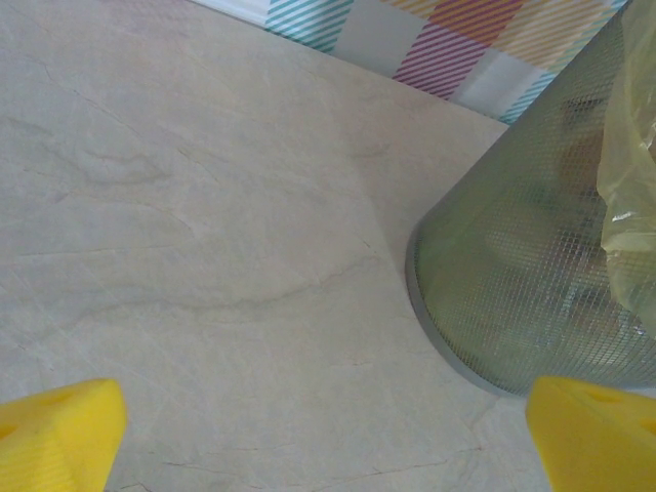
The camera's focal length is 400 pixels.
[INFO] point (308, 127) range from camera (metres): 0.428
[INFO] point (404, 324) range from camera (metres): 0.363
[INFO] larger camera distance point (572, 474) or point (249, 98): point (249, 98)
[INFO] range offset point (578, 153) behind point (630, 43) (metres): 0.037
[INFO] point (128, 383) depth estimate (metres): 0.267
[INFO] Euclidean distance point (404, 324) to point (128, 383) (metres): 0.226
